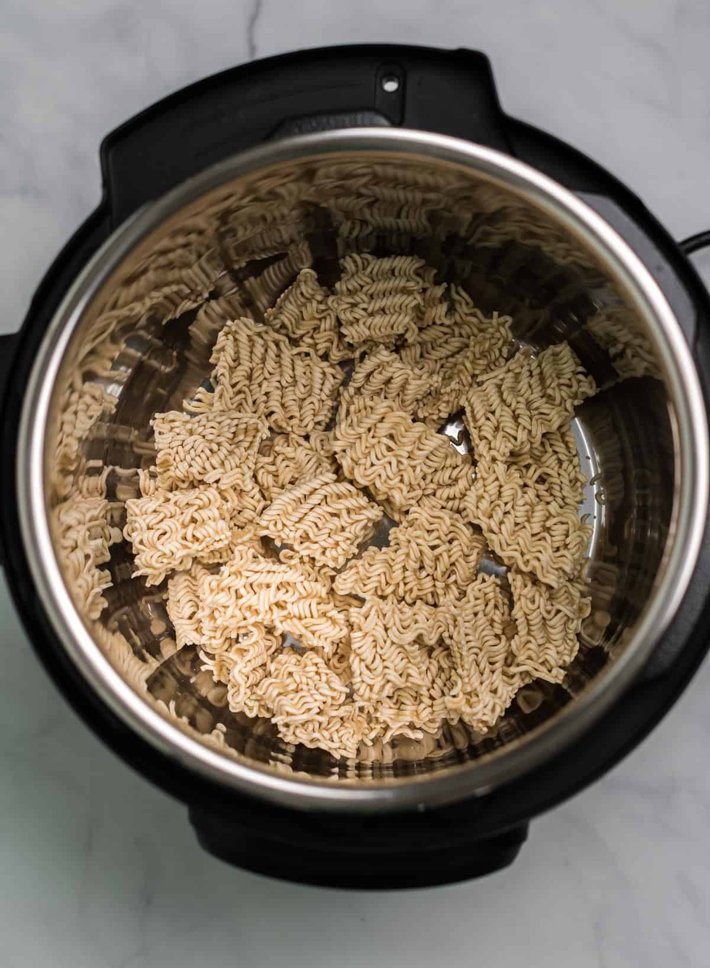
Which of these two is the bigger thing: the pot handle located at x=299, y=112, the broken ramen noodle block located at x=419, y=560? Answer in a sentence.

bigger is the pot handle

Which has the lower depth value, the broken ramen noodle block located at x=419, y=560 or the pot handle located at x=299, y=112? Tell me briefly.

Closer: the pot handle

